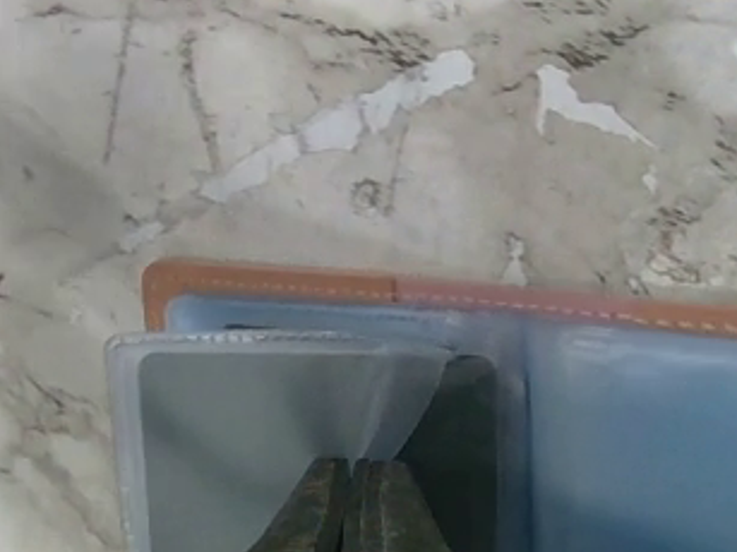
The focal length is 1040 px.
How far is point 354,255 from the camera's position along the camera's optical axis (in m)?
0.179

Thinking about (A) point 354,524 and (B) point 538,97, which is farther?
(B) point 538,97

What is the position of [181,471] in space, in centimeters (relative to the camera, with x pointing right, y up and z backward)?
(-2.8, -3.0, -15.7)

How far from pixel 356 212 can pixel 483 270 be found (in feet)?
0.087

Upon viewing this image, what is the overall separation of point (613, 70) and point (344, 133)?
0.161 ft

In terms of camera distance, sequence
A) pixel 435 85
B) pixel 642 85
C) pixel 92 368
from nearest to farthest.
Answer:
pixel 642 85 → pixel 435 85 → pixel 92 368

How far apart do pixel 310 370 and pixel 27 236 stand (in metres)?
0.108

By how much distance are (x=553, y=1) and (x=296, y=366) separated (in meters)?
0.064

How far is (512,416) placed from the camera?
154mm

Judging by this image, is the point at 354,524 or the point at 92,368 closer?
the point at 354,524

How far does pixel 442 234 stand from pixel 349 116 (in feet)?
0.087

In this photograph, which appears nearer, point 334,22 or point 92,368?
point 334,22

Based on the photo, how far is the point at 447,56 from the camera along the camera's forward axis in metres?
0.163

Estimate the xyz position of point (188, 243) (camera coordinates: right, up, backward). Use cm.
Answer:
(-3.5, 0.6, -20.3)

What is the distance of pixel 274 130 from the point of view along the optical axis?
187mm

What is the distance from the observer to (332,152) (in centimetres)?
17.9

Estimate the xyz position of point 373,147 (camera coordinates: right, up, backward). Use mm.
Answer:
(1, 21, -173)

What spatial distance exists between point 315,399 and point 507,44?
60 millimetres

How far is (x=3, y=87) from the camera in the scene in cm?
23.5

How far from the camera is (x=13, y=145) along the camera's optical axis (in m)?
0.235

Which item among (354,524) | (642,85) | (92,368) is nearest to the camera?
(354,524)

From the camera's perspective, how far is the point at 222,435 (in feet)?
0.513

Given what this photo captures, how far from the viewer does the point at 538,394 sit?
0.152m
